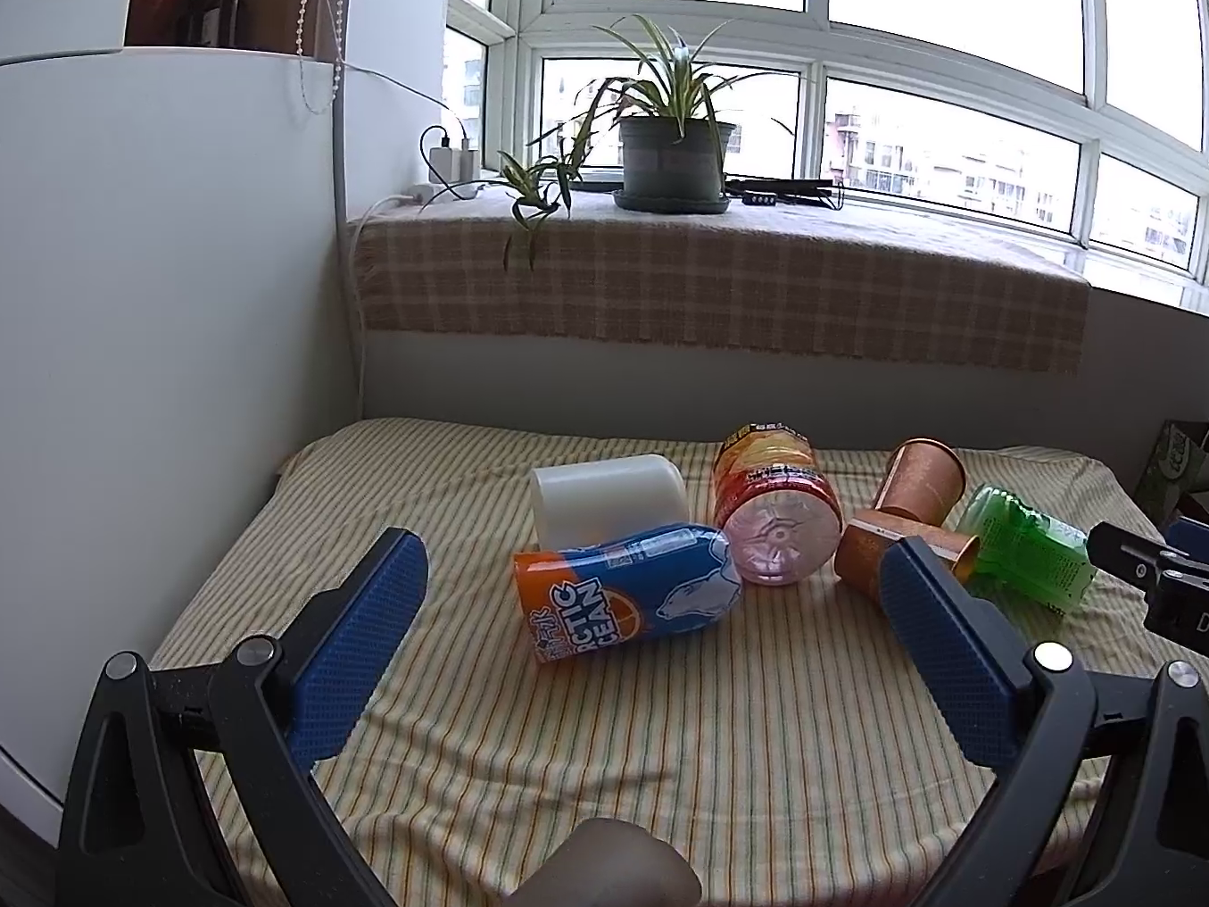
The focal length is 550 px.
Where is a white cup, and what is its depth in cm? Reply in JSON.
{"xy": [589, 503], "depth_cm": 32.7}
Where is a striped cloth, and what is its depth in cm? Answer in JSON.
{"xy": [782, 741], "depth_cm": 23.9}
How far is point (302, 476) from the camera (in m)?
0.425
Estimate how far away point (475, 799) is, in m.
0.195
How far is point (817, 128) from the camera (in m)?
1.174
